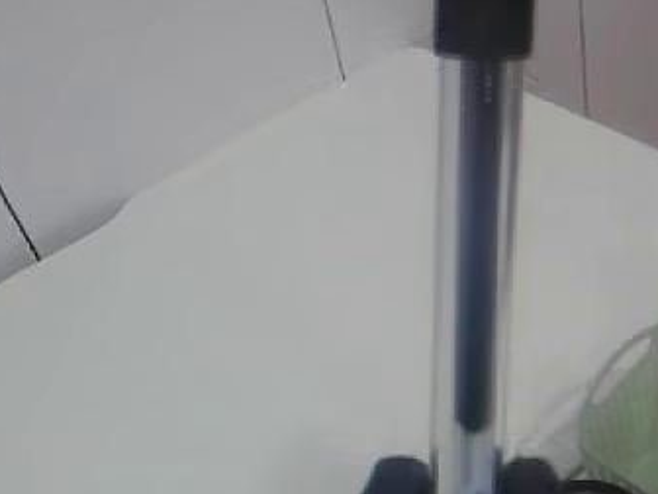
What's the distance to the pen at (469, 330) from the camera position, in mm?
104
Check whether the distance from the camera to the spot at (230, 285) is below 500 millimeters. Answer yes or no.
no
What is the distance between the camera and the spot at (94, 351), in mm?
893
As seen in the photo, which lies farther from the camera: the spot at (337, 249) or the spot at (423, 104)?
spot at (423, 104)
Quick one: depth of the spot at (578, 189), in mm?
920
